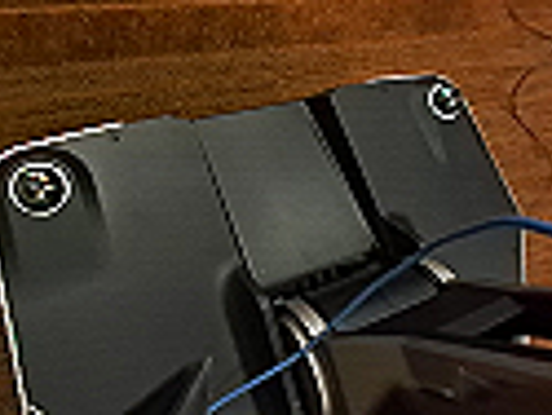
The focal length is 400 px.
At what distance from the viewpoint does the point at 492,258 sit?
1.856ft

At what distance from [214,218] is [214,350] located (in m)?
0.140

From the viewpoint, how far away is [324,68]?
2.960ft

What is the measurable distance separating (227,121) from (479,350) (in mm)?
408

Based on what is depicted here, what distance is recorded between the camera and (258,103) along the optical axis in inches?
32.41

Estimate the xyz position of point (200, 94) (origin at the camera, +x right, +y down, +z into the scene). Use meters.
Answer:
(-0.147, -0.221, 0.782)

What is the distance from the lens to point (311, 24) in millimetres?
910

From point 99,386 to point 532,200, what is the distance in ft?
3.816

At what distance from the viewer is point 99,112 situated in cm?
70.9

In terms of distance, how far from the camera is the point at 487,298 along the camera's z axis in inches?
11.80

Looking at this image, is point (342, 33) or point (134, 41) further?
point (342, 33)

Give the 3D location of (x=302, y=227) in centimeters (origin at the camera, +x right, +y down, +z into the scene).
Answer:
(3.3, 2.5, 51.0)

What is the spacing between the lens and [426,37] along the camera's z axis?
106.4 cm

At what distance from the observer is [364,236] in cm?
52.8

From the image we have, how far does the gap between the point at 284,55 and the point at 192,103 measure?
242 millimetres

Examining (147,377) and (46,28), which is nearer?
(147,377)

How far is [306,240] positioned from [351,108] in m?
0.197

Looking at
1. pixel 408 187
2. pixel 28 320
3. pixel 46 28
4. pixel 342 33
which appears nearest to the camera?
pixel 28 320

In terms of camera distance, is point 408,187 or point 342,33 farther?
point 342,33

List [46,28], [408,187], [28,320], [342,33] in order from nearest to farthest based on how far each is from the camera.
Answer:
[28,320] < [408,187] < [46,28] < [342,33]

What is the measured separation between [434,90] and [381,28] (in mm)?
486

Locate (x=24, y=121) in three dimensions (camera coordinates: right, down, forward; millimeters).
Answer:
(-421, -144, 663)

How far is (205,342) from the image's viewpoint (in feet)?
1.323
